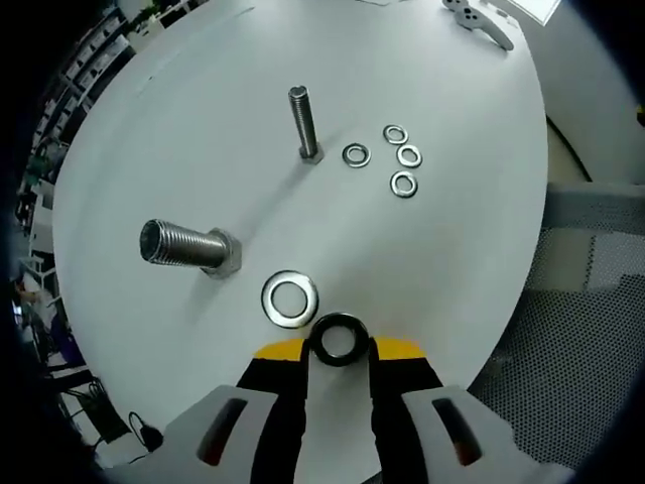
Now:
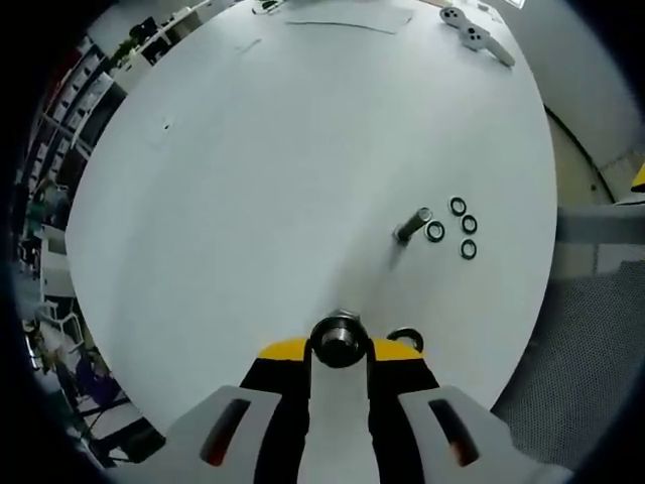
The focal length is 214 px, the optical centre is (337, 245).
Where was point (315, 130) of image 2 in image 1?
[259, 68]
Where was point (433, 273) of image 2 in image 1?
[346, 205]
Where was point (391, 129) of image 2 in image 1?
[335, 65]
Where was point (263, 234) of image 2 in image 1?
[181, 155]
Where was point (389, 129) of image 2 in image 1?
[332, 65]
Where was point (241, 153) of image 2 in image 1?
[192, 92]
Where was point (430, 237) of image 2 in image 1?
[349, 161]
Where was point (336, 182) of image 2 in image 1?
[258, 106]
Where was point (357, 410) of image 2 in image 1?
[232, 378]
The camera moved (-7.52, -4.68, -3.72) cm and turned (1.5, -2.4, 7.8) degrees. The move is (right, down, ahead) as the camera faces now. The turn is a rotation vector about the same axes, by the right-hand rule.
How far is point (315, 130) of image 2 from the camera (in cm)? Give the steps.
Match in image 1: (259, 68)
Lens distortion: too large to triangulate
Depth ≈ 19.9 cm
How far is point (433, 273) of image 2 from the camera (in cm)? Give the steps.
Match in image 1: (346, 205)
Lens distortion: too large to triangulate
Depth ≈ 17.0 cm
